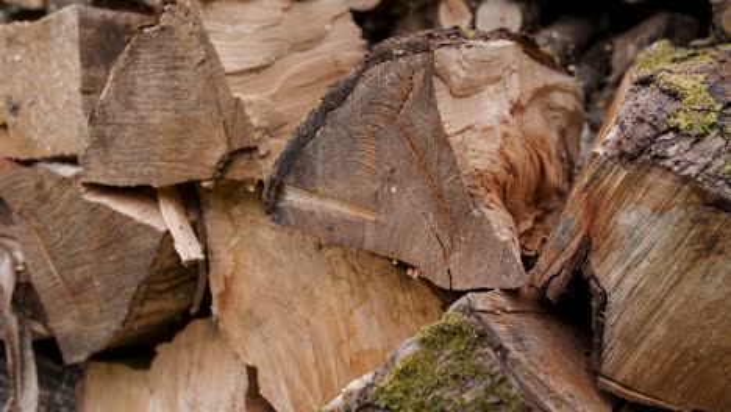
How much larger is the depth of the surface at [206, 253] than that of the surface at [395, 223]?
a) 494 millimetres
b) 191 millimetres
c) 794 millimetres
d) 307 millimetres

b) 191 millimetres

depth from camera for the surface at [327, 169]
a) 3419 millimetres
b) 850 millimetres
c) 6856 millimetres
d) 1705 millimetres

b) 850 millimetres

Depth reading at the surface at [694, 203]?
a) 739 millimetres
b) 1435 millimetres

a) 739 millimetres

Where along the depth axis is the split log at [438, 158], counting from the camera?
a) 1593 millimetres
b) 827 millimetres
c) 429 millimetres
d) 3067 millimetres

b) 827 millimetres

